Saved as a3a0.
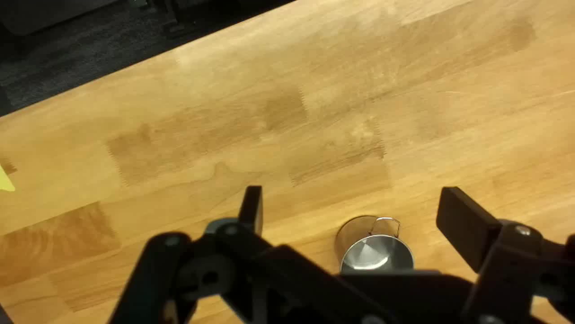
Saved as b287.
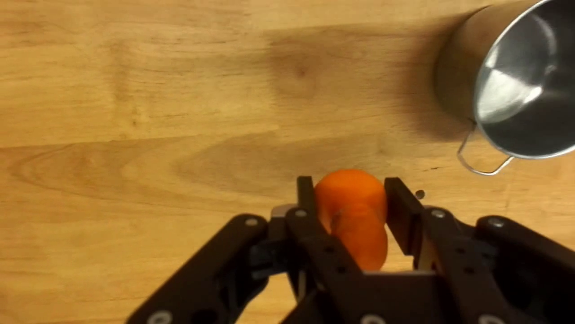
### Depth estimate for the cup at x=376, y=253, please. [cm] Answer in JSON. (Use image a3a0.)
{"value_cm": 48.0}

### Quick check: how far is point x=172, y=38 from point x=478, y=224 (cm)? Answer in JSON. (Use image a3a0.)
{"value_cm": 124.3}

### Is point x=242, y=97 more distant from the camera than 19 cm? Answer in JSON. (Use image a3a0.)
{"value": true}

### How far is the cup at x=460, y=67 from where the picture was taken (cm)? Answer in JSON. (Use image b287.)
{"value_cm": 21.0}

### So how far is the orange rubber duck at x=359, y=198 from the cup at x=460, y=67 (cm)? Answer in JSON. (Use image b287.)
{"value_cm": 12.4}

